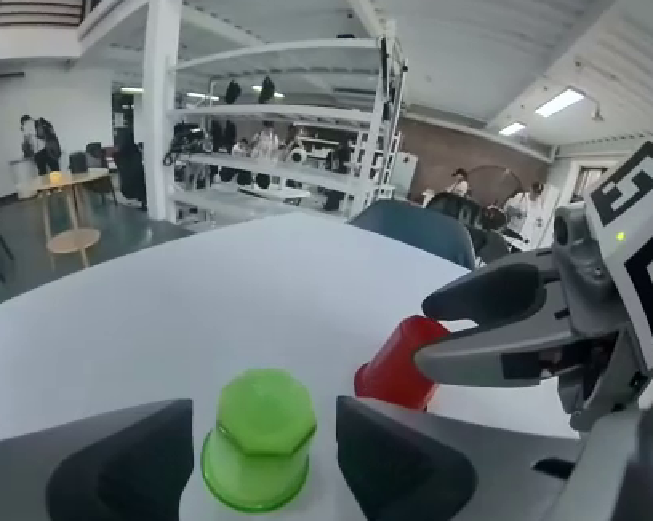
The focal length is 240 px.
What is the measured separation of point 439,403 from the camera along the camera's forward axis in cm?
21.4

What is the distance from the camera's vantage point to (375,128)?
1379 millimetres

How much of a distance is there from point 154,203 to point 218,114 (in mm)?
1234

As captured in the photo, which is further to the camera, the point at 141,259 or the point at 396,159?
the point at 396,159

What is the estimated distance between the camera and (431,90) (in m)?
4.46

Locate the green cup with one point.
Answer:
(260,438)

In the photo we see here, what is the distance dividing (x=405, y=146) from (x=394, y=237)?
634.3cm

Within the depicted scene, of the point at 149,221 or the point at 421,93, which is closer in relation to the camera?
the point at 149,221

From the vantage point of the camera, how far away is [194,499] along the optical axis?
0.308 feet

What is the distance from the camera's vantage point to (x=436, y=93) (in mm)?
4567

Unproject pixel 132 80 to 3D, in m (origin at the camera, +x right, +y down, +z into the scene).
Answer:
(-4.022, -4.252, 3.657)

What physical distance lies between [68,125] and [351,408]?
6129 mm

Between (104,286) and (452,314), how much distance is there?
1.294ft

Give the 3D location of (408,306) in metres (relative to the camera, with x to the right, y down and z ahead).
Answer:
(0.125, 0.067, 0.366)

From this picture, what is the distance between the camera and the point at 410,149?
238.66 inches

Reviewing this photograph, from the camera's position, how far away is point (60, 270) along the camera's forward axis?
1157 millimetres

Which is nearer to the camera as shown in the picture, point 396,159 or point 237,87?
point 237,87

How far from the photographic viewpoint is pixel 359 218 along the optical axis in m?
0.75
